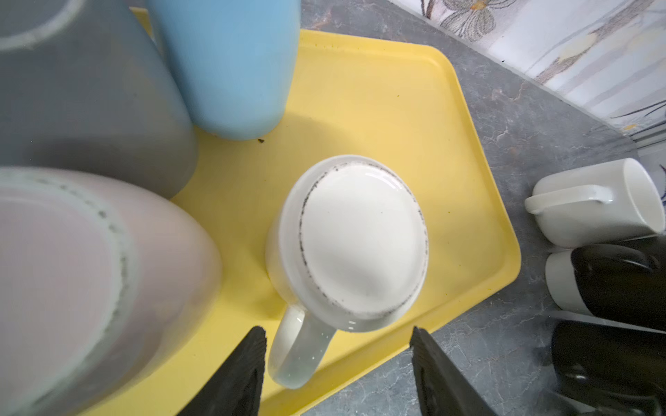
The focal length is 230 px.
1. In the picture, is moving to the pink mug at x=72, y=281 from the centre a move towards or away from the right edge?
Away from
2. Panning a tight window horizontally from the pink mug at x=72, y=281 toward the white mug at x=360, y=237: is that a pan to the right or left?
Right
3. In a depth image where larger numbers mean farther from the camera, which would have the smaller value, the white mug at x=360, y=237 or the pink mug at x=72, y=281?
The pink mug
